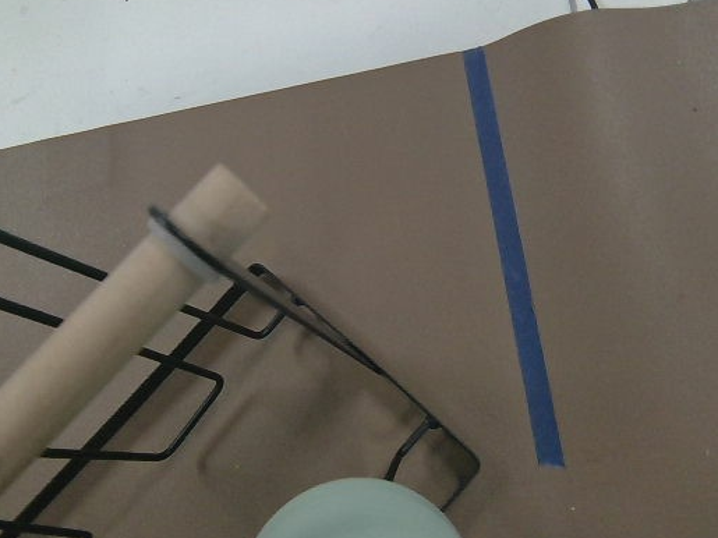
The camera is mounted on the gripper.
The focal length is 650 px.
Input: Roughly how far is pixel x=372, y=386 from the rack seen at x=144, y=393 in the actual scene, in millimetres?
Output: approximately 108mm
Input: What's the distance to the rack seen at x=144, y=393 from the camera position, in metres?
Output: approximately 0.299m
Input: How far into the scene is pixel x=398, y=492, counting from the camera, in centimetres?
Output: approximately 17.6cm
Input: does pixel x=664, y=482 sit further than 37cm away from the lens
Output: no
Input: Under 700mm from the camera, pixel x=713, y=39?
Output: yes
